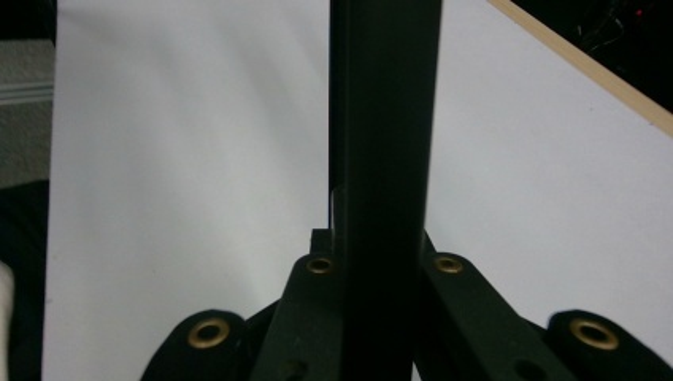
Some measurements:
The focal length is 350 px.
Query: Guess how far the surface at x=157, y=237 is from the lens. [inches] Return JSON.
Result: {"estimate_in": 7.3}
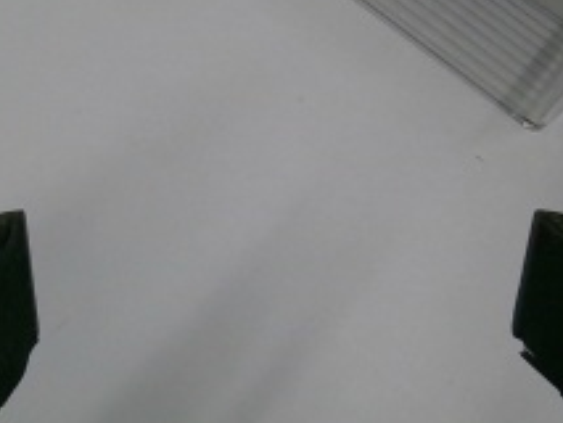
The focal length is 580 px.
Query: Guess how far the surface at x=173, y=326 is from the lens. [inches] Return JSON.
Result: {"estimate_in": 7.8}
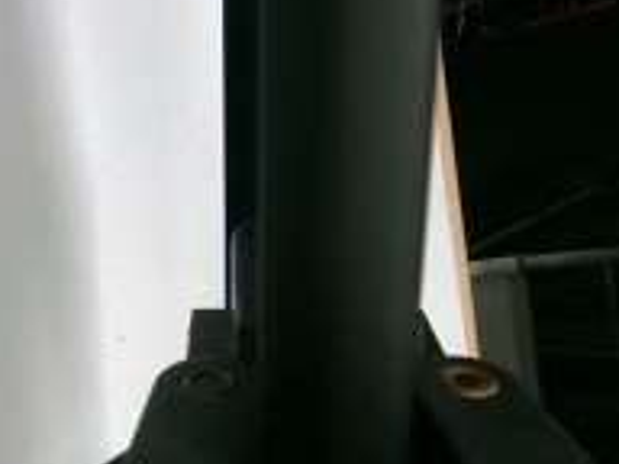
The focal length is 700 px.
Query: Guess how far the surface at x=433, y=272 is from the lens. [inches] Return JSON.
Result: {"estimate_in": 16.2}
